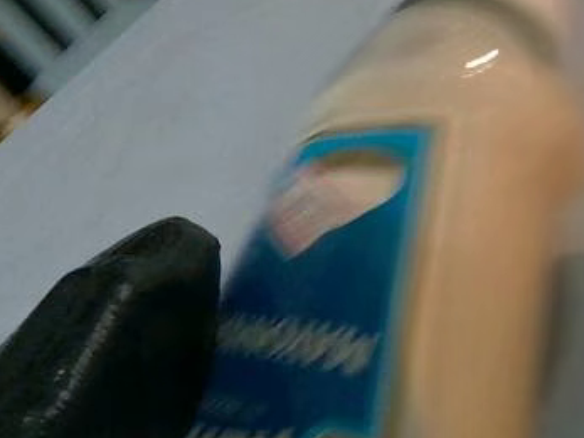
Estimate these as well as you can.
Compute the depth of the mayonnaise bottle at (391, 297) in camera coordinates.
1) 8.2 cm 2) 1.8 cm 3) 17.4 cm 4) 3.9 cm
1) 8.2 cm
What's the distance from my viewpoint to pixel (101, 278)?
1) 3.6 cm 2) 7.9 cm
2) 7.9 cm
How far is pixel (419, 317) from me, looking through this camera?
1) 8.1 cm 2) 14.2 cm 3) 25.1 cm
1) 8.1 cm
